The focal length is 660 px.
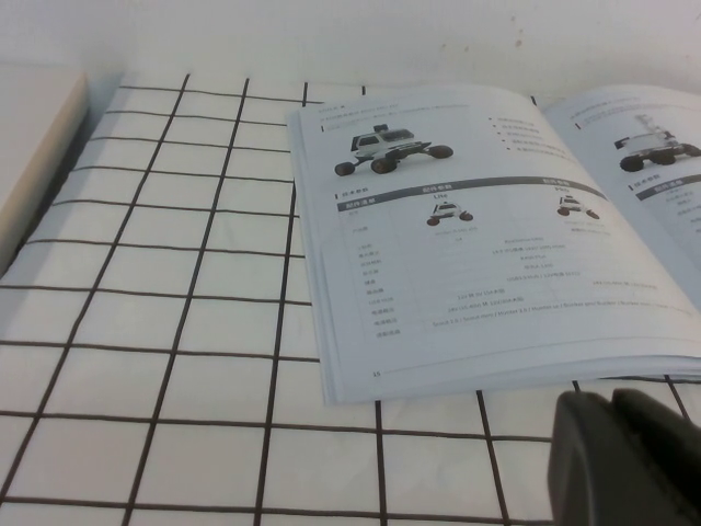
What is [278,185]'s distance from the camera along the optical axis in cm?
42.7

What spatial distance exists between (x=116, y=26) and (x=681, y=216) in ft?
1.427

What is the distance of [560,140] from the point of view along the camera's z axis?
1.617ft

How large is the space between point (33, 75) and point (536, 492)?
46.7cm

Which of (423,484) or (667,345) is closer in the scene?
(423,484)

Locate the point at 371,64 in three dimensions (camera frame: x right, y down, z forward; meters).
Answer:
(0.021, -0.174, 0.555)

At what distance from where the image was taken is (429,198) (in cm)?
40.5

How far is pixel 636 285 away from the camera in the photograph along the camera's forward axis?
0.352 metres

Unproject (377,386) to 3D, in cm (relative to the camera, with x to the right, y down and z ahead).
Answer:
(1.4, 5.2, 30.2)

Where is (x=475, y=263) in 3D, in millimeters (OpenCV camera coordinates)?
(70, -5, 358)

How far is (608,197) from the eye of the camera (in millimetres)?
447

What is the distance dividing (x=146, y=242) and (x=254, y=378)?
11.8 cm

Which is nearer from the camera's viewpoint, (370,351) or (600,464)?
(600,464)

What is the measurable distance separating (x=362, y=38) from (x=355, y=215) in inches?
8.35

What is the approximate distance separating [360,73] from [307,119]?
0.092m

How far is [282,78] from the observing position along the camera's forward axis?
0.557 m

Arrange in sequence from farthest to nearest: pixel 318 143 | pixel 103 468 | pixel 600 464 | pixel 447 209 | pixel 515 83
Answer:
1. pixel 515 83
2. pixel 318 143
3. pixel 447 209
4. pixel 103 468
5. pixel 600 464

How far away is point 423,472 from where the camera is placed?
0.890 feet

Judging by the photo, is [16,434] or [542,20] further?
[542,20]

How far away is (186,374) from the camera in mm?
301

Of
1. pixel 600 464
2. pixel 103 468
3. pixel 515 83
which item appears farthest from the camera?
pixel 515 83

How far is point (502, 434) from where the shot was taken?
0.290 metres

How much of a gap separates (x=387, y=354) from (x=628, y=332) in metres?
0.117
